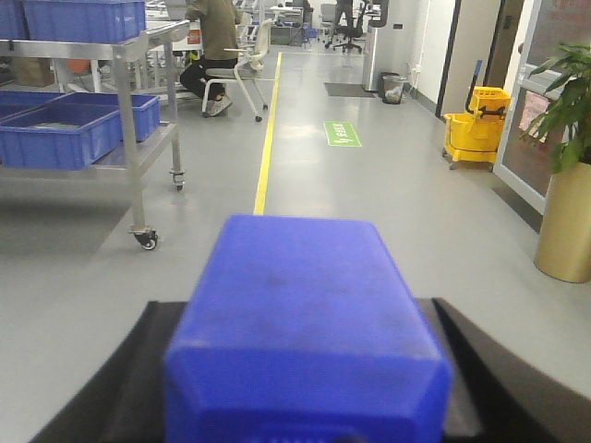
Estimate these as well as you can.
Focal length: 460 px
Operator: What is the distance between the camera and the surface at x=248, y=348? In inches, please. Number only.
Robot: 2.8
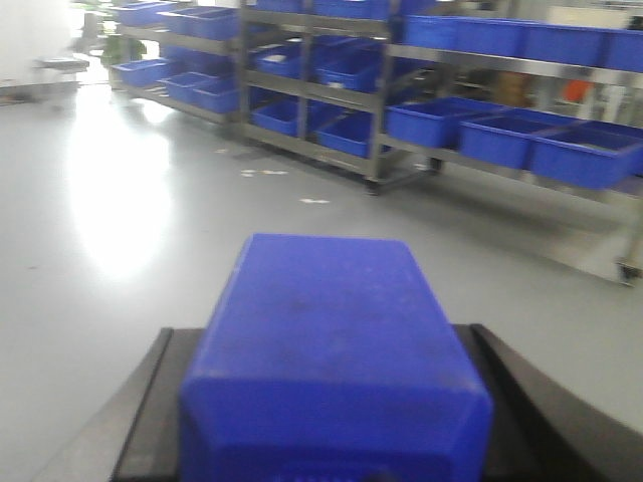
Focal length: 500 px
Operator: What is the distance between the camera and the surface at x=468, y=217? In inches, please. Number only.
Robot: 105.4
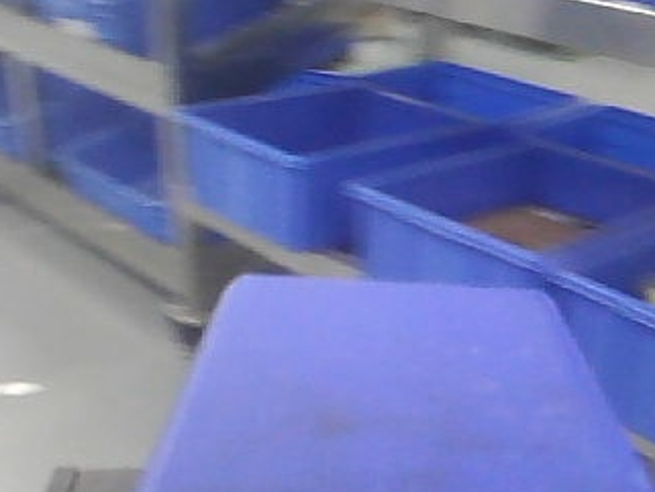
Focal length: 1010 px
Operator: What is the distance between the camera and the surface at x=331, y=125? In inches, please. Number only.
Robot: 79.9
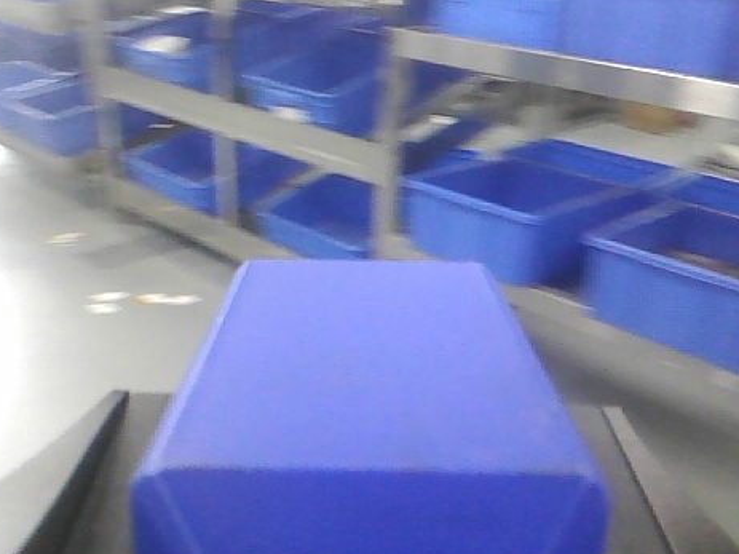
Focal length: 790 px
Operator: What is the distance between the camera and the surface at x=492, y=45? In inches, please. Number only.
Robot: 62.6
